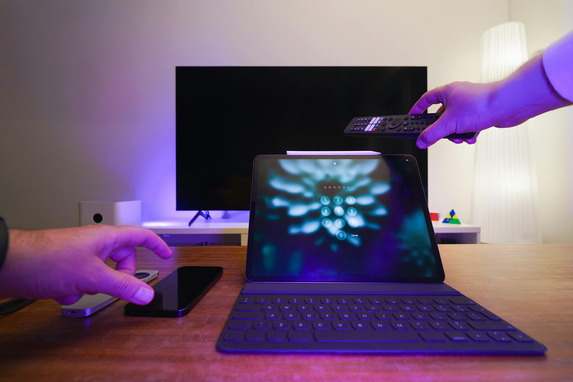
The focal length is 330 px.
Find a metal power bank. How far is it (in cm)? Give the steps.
Location: (99, 299)
Edge pixels: (63, 315), (157, 271)
Size in pixels = sqrt((157 - 63)^2 + (315 - 271)^2) = 104 px
Physical size: about 11.1 cm
Depth = focal length * physical size / size in pixels = 330 * 11.1 / 104 = 35.2 cm
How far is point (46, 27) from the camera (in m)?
1.75
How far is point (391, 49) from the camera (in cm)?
174.6
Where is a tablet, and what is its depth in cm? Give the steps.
Location: (340, 220)
Edge pixels: (251, 213), (433, 231)
Size in pixels = sqrt((433 - 251)^2 + (231 - 213)^2) = 183 px
Physical size: about 24.6 cm
Depth = focal length * physical size / size in pixels = 330 * 24.6 / 183 = 44.4 cm
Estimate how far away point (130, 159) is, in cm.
175.1
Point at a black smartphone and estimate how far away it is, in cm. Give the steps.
Location: (177, 292)
Edge pixels: (126, 314), (222, 268)
Size in pixels = sqrt((222 - 126)^2 + (314 - 268)^2) = 106 px
Physical size: about 12.7 cm
Depth = focal length * physical size / size in pixels = 330 * 12.7 / 106 = 39.5 cm
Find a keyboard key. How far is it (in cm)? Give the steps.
Location: (366, 336)
Edge pixels: (314, 336), (416, 336)
Size in pixels = 416 - 314 = 102 px
Physical size: about 9.0 cm
Depth = focal length * physical size / size in pixels = 330 * 9.0 / 102 = 29.1 cm
